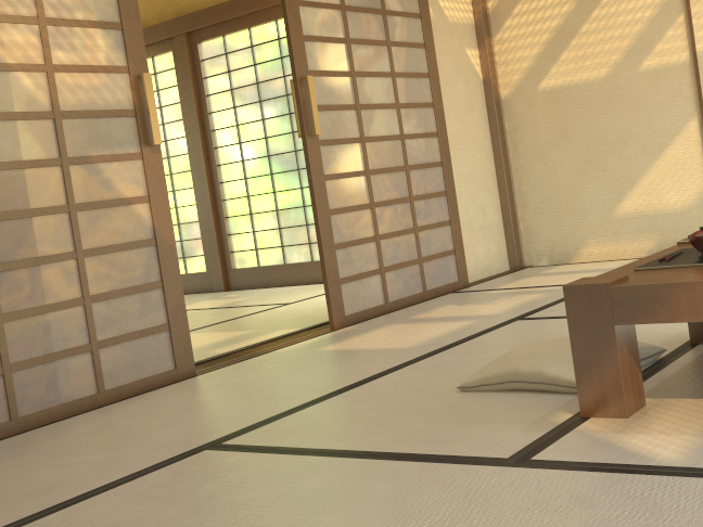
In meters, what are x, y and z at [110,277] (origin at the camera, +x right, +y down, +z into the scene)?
(-0.95, 0.05, 3.90)

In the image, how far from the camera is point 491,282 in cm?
589

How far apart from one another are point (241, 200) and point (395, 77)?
297cm

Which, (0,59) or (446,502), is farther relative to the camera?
(0,59)

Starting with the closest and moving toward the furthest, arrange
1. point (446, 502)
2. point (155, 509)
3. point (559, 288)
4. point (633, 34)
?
point (446, 502)
point (155, 509)
point (559, 288)
point (633, 34)

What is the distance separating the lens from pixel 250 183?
26.5ft

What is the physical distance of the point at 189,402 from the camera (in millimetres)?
3563

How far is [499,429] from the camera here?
2506 millimetres

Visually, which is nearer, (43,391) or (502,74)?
(43,391)

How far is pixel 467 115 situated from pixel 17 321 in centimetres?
354

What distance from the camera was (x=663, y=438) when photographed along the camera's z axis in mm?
2200

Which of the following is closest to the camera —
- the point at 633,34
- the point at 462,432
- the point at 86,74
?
the point at 462,432

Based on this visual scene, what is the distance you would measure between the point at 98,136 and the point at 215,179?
440cm

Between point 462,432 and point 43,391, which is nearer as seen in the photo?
point 462,432

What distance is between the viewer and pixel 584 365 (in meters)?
2.47

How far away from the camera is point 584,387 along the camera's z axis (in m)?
2.48

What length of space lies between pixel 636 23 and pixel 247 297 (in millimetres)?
3467

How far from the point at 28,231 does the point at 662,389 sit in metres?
2.33

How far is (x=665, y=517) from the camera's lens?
1732 mm

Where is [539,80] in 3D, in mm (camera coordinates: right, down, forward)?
(1256, -1221, 6317)

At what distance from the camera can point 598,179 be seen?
6.17 m

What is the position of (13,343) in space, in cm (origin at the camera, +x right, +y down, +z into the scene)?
(-121, 28, 356)

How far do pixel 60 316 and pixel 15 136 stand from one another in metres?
0.69
